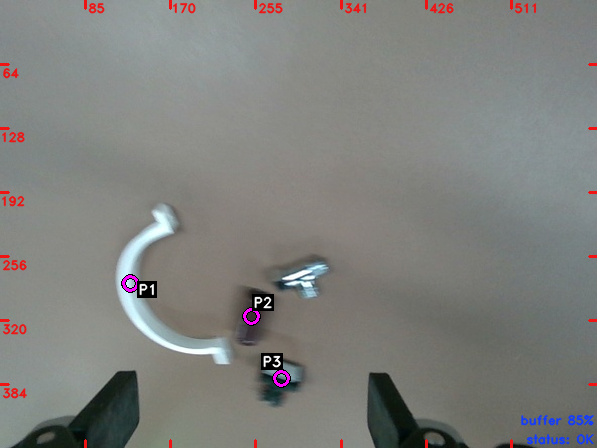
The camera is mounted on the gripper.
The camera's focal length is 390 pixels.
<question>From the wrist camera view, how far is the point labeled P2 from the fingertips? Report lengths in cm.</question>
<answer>about 27.5 centimetres</answer>
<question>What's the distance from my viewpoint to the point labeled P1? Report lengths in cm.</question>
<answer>about 45.5 centimetres</answer>
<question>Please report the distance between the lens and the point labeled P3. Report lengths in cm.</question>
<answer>about 45.3 centimetres</answer>
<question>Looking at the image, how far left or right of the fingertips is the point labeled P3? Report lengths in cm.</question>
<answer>1.5 centimetres right</answer>
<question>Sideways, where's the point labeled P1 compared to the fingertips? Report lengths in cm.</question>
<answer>16.1 centimetres left</answer>
